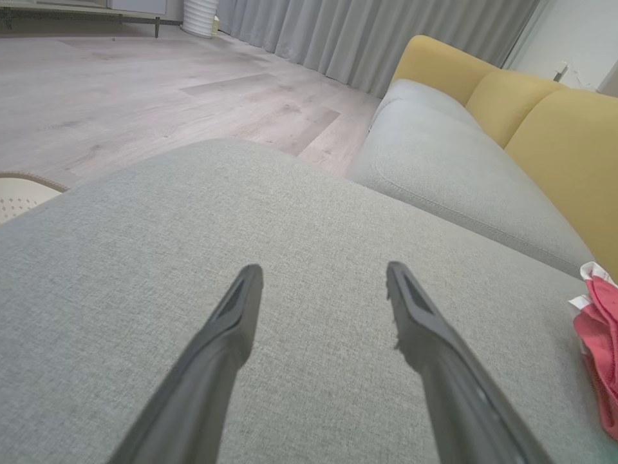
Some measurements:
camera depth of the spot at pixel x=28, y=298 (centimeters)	18.4
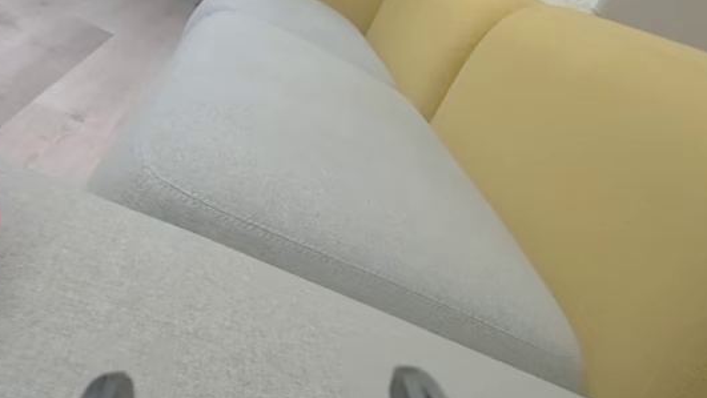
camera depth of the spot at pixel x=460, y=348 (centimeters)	48.2
